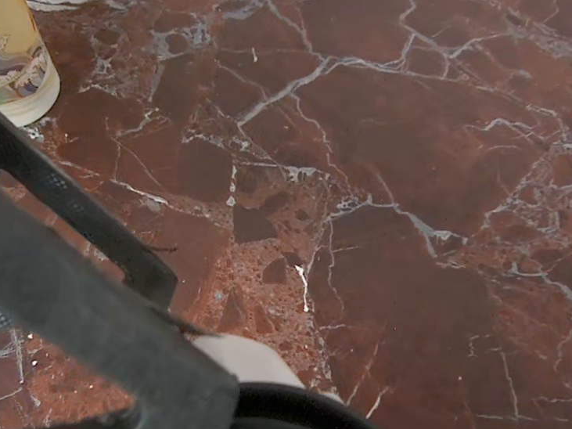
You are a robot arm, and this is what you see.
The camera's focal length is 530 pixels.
In the comparison between point <388, 373> and point <476, 134>, the closer to the camera is point <388, 373>.
In the comparison between point <23, 358> and point <301, 112>, the closer to the camera is point <23, 358>.
From the viewpoint of this photo, point <172, 142> is 14.0 in away.
In camera coordinates, point <181, 167> has a depth of 13.6 in.
Going straight from point <301, 112> to point <230, 113> covers 1.9 in.
The camera is separated from point <230, 113> by 14.3 in.
